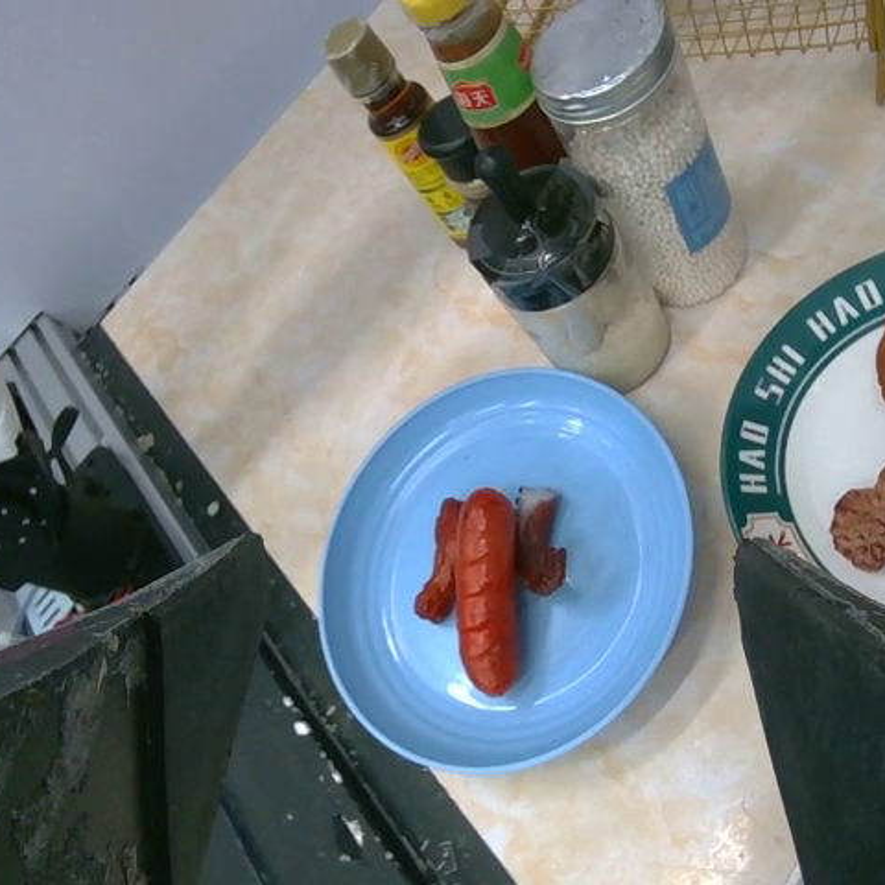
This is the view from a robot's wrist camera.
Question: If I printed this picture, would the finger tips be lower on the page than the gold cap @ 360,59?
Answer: Yes.

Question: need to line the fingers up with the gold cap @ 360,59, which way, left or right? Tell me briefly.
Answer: Left, I think.

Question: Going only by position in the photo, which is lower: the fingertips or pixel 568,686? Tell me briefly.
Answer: In the photo, pixel 568,686 appears lower than the fingertips.

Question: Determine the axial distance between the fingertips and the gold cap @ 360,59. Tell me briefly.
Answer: Still 12.4 inches.

